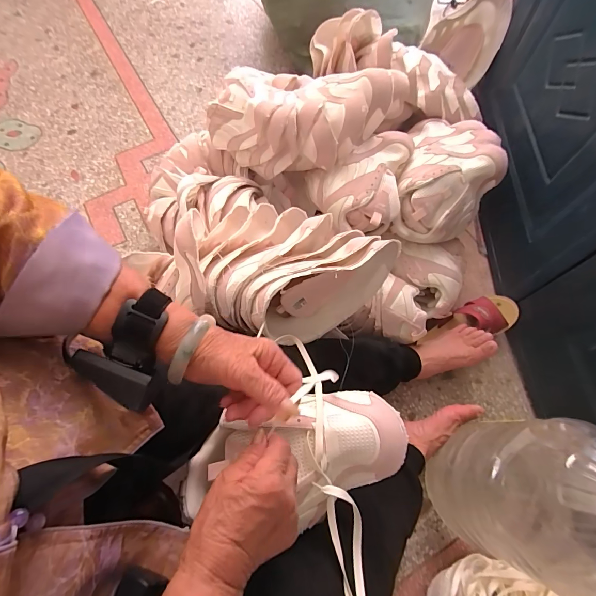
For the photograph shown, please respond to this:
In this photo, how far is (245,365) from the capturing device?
280mm

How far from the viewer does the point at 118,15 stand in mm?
1231

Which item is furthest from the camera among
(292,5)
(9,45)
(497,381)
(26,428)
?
(9,45)

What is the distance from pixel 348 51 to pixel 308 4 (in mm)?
211

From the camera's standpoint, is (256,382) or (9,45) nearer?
(256,382)

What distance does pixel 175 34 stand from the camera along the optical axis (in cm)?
118.8

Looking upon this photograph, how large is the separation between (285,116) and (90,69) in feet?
3.070

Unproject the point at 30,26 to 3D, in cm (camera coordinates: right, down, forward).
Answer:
(-93.8, -95.1, 118.7)

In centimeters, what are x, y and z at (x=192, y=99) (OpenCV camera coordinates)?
(-33.1, -62.5, 106.7)

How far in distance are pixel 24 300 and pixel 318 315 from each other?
0.388 m

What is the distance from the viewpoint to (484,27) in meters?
0.765

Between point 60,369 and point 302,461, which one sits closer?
point 60,369

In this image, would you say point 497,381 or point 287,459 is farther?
point 497,381

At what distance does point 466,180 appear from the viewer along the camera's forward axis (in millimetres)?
621

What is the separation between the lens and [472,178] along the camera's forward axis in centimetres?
62.3

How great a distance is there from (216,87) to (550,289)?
1.095 metres

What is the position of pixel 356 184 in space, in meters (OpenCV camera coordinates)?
(0.107, -0.207, 0.619)

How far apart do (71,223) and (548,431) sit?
0.577 m

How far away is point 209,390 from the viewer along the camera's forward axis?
0.365 metres

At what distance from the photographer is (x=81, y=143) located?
39.16 inches

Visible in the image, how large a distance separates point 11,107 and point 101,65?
304mm

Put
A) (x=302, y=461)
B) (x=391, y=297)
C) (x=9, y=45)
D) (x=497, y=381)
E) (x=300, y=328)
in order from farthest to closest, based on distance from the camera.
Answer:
(x=9, y=45) → (x=497, y=381) → (x=391, y=297) → (x=300, y=328) → (x=302, y=461)

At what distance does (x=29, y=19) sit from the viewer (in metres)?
1.209
